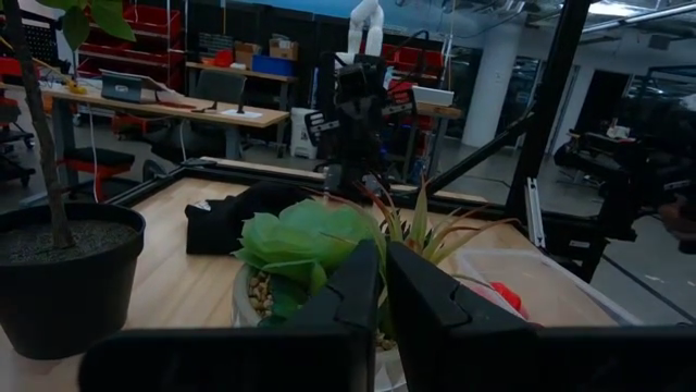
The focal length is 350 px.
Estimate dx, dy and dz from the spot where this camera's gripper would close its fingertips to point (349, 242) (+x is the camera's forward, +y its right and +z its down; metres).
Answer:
(0.098, -0.011, 0.006)

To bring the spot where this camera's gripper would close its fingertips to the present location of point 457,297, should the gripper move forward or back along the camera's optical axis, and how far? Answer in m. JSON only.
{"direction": "back", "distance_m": 0.041}

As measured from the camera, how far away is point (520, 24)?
516.8 centimetres

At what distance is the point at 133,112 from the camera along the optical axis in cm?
227.4

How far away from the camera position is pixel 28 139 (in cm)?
287.6

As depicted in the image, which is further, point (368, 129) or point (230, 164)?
point (230, 164)

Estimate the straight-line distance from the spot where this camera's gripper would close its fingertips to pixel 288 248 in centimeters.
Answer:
10.4

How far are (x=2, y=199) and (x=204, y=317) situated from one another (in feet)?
10.115

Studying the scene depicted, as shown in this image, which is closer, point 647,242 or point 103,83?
point 103,83

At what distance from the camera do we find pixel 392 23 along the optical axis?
4983mm

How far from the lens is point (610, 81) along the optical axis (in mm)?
4944

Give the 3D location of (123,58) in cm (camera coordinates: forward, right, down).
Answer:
(447.3, -291.6, -181.3)

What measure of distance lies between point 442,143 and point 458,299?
8.457 feet

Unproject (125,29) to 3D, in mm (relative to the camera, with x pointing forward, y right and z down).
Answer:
(283, -183, -138)

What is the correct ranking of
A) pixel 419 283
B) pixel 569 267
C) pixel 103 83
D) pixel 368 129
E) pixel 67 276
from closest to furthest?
1. pixel 419 283
2. pixel 67 276
3. pixel 368 129
4. pixel 569 267
5. pixel 103 83

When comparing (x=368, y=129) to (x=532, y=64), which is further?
(x=532, y=64)

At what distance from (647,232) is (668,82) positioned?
2.603 meters

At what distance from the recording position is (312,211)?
9.24 inches

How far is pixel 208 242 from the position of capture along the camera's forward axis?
18.84 inches

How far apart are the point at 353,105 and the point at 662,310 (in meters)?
2.622

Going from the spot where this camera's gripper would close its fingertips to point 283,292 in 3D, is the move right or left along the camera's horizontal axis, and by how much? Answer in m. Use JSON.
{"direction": "left", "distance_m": 0.048}

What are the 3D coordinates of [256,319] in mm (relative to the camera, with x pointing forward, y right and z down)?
(186, -50, 63)

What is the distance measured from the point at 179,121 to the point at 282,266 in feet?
9.162

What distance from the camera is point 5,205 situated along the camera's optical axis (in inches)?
93.54

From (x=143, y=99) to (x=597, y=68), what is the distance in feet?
18.594

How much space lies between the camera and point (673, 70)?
4729 mm

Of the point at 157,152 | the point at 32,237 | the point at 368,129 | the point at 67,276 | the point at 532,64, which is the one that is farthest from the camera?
the point at 532,64
